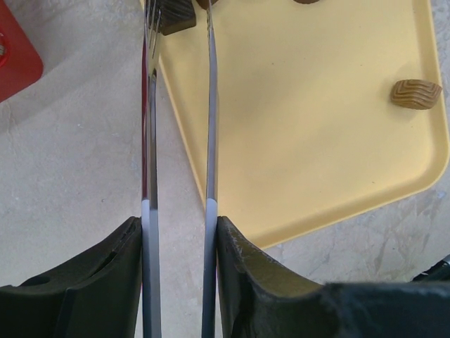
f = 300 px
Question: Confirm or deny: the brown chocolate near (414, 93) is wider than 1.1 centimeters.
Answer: Yes.

